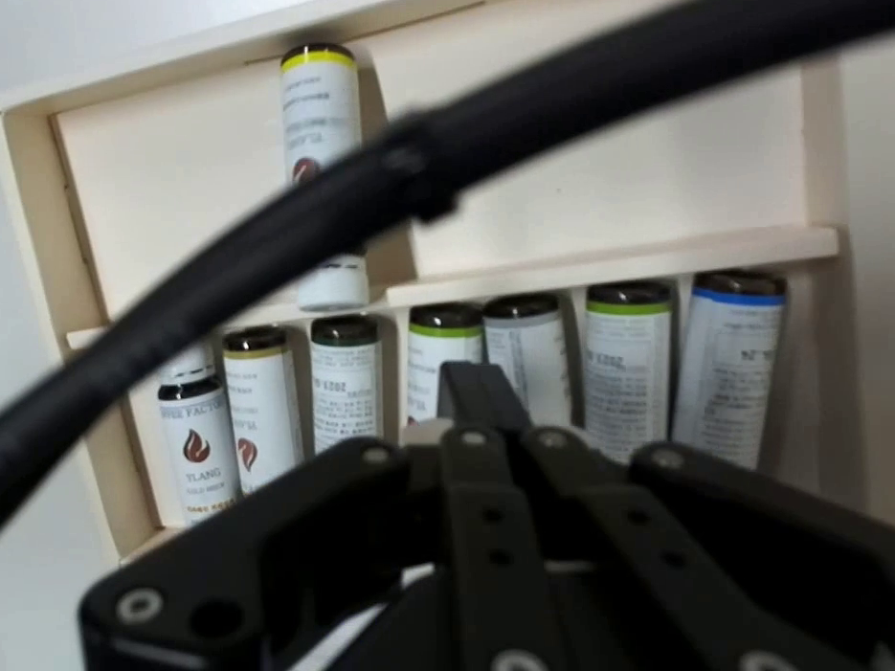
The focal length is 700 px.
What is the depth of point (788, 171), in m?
0.201
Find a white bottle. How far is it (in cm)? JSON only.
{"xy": [193, 406], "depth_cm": 25.1}
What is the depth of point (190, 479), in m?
0.257
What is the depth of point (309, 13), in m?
0.207
